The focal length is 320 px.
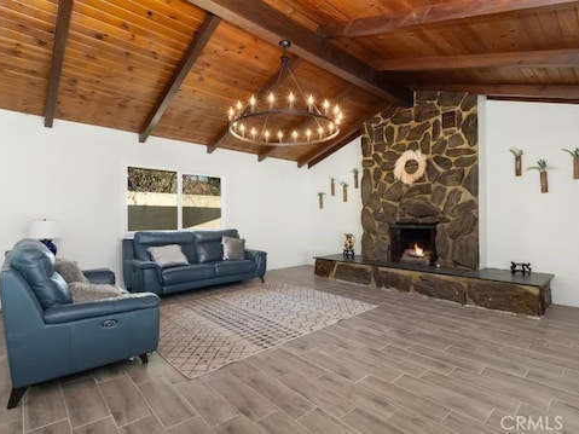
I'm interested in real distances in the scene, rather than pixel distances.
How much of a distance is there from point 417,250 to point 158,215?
489 centimetres

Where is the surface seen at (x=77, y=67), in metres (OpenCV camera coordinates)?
(-2.64, -1.87, 4.10)

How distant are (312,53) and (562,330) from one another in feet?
13.8

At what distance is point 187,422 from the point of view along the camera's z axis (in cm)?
204

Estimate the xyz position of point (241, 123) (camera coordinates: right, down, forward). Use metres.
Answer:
(-0.72, -1.40, 4.88)

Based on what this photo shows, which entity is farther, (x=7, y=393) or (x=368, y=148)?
(x=368, y=148)

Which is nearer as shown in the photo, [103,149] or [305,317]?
[305,317]

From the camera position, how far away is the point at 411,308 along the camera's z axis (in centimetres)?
436

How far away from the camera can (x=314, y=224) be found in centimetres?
817

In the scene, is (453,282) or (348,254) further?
(348,254)

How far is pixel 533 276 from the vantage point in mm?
4415

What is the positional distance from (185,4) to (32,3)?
4.70 ft

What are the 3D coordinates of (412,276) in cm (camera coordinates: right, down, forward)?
(197, 94, 510)

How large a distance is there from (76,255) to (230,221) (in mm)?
2869

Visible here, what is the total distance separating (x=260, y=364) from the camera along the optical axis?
9.21 feet

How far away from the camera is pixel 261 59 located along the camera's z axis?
4.57 meters

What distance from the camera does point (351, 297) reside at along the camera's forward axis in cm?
493

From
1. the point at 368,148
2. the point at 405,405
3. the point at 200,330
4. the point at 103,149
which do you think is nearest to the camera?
the point at 405,405

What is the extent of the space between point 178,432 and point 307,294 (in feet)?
11.1

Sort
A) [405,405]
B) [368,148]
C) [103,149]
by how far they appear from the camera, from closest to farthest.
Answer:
[405,405] < [103,149] < [368,148]

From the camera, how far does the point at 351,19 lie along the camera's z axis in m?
3.61

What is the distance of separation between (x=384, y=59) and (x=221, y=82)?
2.42 metres

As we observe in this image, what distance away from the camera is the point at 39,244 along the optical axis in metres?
2.70
